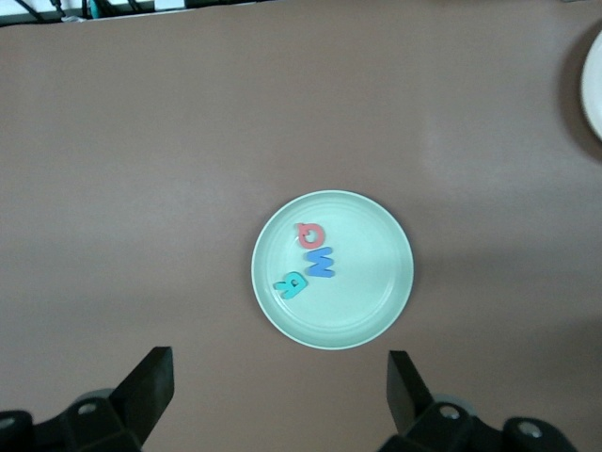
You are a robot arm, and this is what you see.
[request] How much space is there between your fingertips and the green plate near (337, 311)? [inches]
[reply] 12.5 in
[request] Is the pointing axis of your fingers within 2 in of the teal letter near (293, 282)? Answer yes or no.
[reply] yes
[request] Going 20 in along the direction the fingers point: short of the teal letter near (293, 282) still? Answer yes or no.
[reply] no
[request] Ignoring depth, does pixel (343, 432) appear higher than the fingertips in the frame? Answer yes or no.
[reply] no
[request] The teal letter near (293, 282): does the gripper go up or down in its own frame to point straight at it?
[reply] down
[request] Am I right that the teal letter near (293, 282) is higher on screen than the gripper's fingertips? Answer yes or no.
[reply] yes
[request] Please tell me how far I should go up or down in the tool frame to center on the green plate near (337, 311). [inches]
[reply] 2.8 in down
